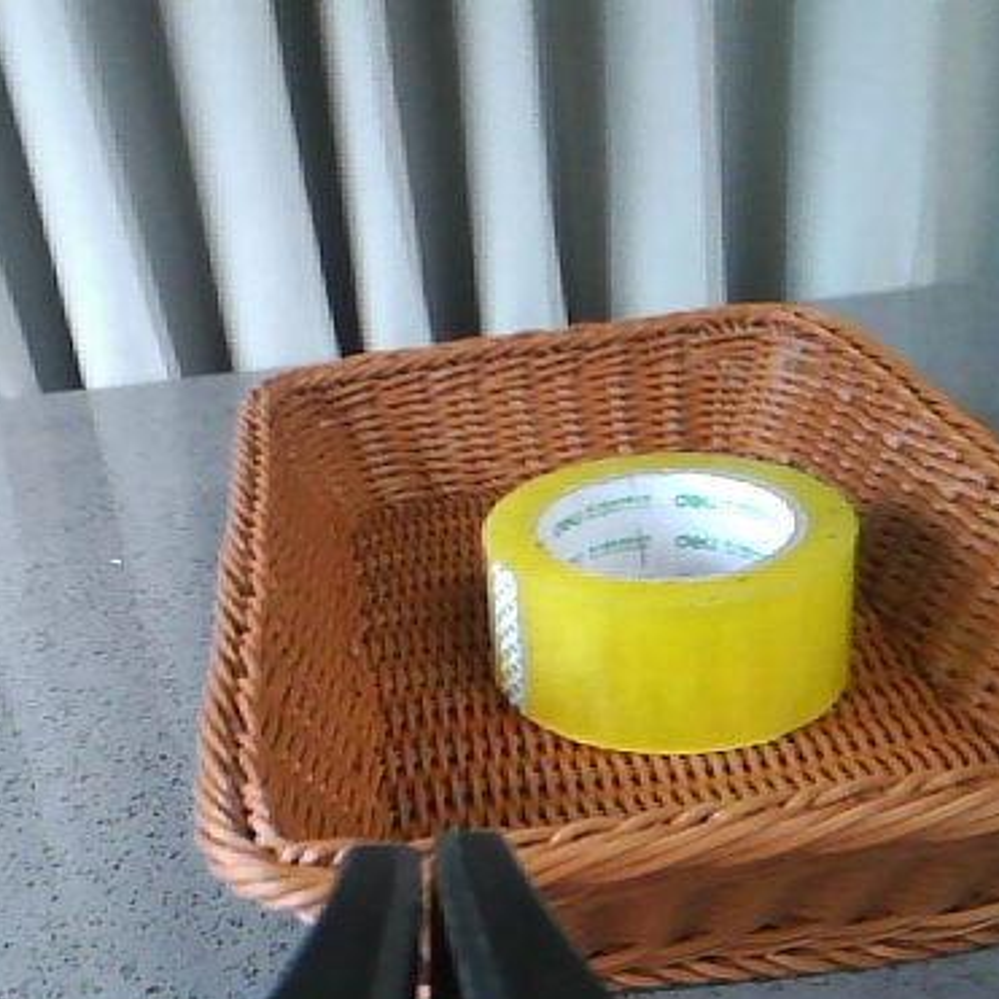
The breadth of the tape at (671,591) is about 102mm.
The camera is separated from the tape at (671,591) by 356mm.
